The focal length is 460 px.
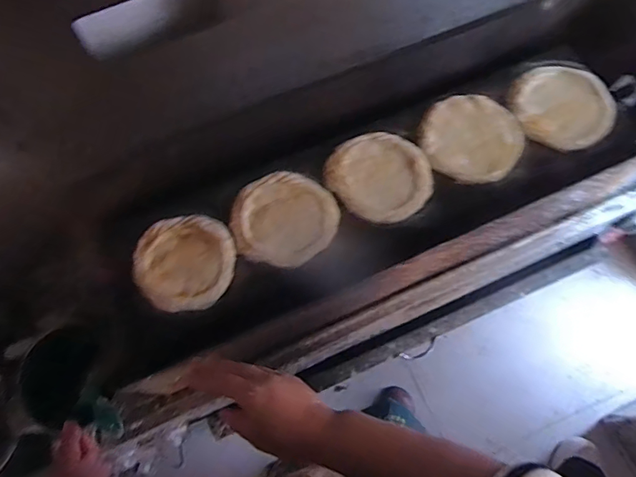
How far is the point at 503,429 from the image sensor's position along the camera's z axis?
4.329ft

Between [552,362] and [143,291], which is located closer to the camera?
[143,291]

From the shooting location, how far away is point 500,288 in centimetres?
85.8

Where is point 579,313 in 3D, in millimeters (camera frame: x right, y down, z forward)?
(783, 226, 1432)

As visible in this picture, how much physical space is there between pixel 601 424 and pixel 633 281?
0.472 m

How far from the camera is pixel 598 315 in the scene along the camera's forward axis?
143.0 centimetres

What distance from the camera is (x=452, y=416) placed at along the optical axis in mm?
1322

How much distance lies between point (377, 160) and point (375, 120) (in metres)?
0.105

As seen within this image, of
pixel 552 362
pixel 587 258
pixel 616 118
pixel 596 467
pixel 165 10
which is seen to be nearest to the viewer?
pixel 165 10

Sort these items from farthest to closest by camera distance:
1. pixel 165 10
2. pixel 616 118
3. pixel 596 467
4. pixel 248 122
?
pixel 596 467 → pixel 616 118 → pixel 248 122 → pixel 165 10

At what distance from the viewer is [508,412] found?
133.2 centimetres

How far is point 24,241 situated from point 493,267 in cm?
79.3

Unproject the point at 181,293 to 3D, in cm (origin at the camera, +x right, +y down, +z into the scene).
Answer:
(-18.0, 7.3, 60.4)

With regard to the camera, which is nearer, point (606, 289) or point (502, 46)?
point (502, 46)

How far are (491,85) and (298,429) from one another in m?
0.643

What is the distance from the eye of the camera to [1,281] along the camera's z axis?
731mm

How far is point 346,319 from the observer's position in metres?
0.704

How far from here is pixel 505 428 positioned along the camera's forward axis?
4.329 feet

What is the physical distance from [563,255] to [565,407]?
0.667 m

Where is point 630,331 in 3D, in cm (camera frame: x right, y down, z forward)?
(91.4, 27.3, 140.6)

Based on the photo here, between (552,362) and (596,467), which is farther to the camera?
(552,362)

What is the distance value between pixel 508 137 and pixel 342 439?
19.32 inches

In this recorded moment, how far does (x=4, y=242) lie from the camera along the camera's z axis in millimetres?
758
